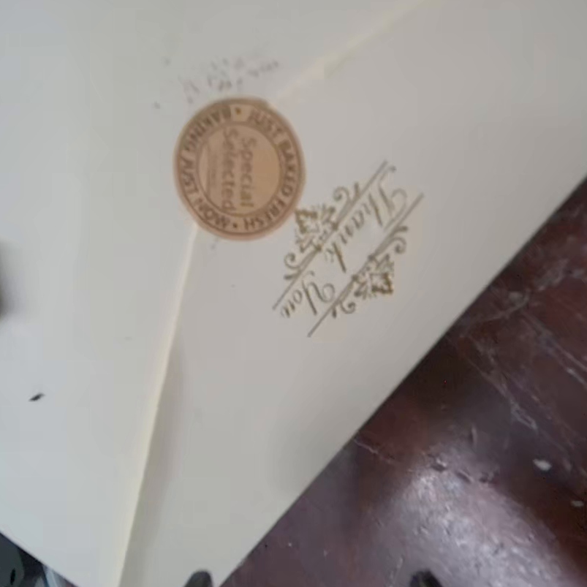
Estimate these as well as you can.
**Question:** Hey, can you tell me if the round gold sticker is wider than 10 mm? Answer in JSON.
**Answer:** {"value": true}

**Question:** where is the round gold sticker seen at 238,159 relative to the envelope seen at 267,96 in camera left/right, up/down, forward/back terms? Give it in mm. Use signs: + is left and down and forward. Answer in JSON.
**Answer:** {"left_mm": 6, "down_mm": 10, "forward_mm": 4}

